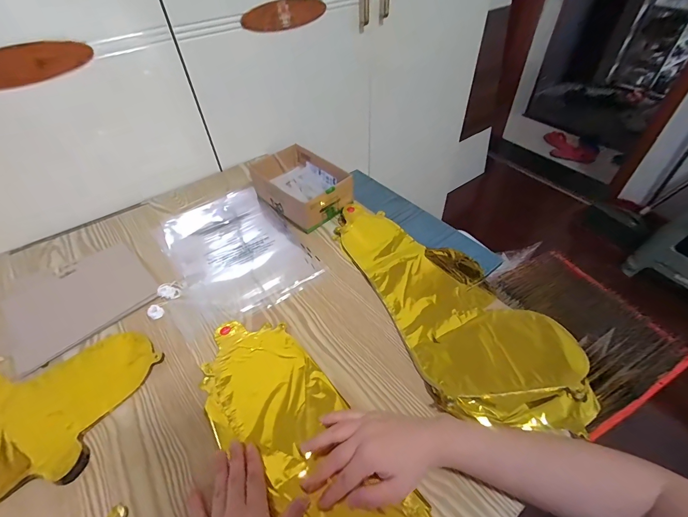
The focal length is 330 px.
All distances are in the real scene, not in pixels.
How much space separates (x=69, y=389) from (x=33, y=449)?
0.236 ft

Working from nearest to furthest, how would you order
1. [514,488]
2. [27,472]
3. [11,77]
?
[514,488] < [27,472] < [11,77]

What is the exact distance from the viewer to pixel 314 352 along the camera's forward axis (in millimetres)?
458

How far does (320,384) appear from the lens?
0.423 metres

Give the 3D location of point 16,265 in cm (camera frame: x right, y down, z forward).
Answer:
(-58.3, 1.2, 58.9)

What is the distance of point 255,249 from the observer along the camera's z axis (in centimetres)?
60.2

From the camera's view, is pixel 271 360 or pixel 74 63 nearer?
pixel 271 360

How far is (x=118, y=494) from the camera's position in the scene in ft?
1.163

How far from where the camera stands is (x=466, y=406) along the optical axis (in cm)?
39.9

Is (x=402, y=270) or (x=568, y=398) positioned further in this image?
(x=402, y=270)

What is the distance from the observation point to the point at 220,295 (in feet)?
1.732

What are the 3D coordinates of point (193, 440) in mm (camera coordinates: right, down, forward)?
(-175, 211, 386)

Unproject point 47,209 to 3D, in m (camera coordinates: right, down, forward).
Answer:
(-0.568, -0.094, 0.633)

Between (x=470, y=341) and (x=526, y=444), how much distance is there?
0.137 meters

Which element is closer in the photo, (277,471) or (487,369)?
(277,471)

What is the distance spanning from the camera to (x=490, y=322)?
0.475 metres

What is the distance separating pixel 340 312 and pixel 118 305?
14.14 inches

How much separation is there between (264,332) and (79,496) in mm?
257

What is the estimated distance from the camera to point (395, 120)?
3.808 ft

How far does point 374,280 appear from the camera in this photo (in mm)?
529

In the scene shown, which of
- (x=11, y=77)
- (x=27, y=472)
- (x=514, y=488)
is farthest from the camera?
(x=11, y=77)

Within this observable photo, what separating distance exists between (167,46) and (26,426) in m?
0.630

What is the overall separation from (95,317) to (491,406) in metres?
0.585
